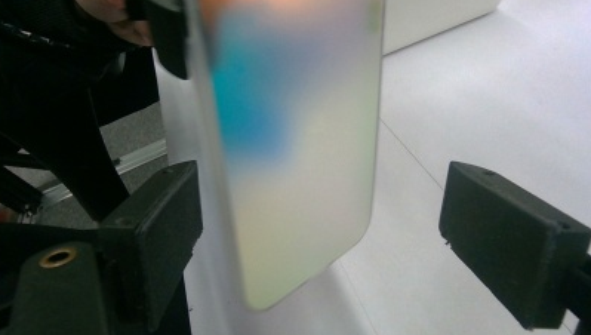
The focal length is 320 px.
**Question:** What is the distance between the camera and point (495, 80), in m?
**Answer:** 0.293 m

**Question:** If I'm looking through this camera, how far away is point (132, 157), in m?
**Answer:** 1.613 m

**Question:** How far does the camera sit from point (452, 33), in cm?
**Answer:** 34.8 cm

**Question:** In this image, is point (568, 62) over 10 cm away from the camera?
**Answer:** Yes

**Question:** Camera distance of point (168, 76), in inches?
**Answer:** 16.4 in

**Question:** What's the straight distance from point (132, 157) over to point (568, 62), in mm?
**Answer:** 1703 mm

